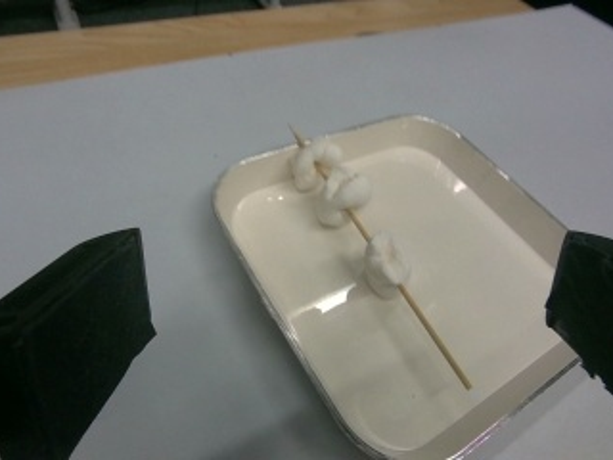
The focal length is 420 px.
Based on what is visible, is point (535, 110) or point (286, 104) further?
point (535, 110)

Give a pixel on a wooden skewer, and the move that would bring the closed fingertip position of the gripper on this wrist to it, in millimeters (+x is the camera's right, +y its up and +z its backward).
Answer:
[433,332], offset (41, -33, -53)

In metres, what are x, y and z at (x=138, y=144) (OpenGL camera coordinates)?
(-0.091, 0.047, -0.227)

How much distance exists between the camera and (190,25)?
34.9cm

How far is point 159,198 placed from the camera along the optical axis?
20.6 cm

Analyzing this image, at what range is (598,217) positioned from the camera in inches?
9.47

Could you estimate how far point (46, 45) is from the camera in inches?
12.03

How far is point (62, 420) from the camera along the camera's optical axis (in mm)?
65

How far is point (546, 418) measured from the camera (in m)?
0.163

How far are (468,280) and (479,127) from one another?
5.17 inches

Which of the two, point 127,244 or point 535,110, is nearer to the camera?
point 127,244

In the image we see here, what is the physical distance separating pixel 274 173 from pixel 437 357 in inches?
4.56

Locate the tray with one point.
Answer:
(261, 269)

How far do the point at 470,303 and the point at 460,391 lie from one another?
43mm

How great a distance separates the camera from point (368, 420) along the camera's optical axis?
0.495 ft

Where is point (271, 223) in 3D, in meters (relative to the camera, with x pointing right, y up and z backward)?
(-0.017, 0.003, -0.202)

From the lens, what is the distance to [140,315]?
3.45 inches

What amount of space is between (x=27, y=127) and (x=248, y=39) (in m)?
0.192

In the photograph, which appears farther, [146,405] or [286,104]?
[286,104]
